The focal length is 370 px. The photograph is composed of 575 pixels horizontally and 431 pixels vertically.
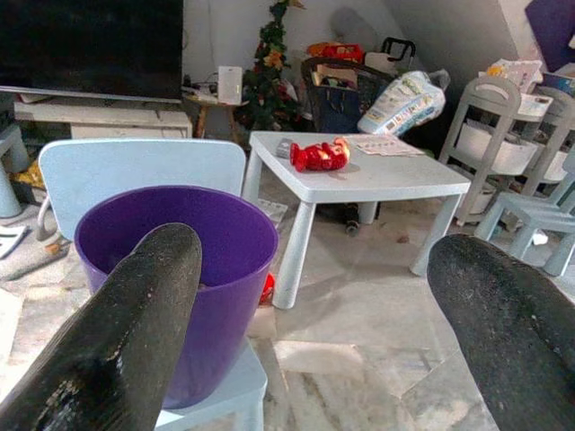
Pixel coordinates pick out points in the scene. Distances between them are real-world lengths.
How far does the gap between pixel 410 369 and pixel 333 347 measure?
0.765ft

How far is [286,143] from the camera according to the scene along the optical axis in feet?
4.156

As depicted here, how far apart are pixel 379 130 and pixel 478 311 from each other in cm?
171.3

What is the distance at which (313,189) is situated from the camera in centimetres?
101.4

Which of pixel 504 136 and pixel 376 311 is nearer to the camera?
pixel 376 311

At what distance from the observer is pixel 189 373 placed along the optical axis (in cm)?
52.9

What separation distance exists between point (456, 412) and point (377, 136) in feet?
3.510

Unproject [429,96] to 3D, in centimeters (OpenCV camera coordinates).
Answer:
(63.2, -53.8, 168.3)

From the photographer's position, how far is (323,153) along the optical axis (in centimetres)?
109.7

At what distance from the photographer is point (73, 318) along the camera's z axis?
0.062m

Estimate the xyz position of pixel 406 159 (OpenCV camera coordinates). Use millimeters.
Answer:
(441, -207, 1404)

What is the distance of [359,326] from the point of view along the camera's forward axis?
1208 millimetres

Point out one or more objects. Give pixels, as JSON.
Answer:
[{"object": "bin", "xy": [225, 269]}]

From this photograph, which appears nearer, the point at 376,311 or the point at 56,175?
the point at 56,175

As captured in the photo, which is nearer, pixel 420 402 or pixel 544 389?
pixel 544 389

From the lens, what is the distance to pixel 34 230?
4.459 ft

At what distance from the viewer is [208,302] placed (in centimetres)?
43.5

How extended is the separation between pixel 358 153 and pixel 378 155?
8.3 cm
